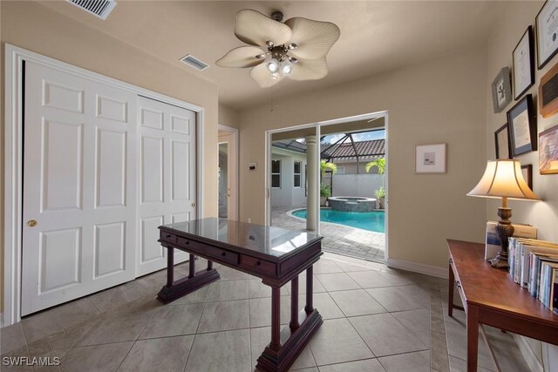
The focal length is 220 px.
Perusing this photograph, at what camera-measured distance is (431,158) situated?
2.80 metres

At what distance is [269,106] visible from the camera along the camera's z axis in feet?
14.5

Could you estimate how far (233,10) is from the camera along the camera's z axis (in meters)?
1.99

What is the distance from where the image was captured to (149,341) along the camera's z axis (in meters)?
1.66

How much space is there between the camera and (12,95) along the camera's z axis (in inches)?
71.4

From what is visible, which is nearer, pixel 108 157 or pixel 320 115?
pixel 108 157

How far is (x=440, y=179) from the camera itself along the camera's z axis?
2.76m

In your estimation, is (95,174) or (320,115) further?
(320,115)

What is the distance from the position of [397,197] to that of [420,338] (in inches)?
70.8

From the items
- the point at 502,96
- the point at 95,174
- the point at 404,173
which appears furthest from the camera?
the point at 404,173

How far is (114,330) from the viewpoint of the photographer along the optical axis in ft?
5.83

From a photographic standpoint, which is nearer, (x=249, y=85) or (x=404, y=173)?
(x=404, y=173)

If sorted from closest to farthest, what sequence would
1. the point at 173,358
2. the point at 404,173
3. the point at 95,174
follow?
the point at 173,358
the point at 95,174
the point at 404,173

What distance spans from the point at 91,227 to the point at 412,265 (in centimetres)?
386

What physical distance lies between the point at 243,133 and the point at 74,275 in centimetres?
360

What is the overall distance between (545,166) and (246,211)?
430 cm

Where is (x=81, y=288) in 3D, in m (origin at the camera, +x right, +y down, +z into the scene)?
(-2.03, 1.06, 2.25)

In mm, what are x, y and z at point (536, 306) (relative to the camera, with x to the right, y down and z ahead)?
(1157, 540, 983)

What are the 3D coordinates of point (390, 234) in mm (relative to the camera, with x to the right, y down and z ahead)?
(1584, 696, 3121)

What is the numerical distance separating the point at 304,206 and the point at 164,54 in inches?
273

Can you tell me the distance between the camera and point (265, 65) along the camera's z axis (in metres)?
2.03

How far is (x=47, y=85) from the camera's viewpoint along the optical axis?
2.01m

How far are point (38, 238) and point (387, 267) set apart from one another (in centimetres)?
390
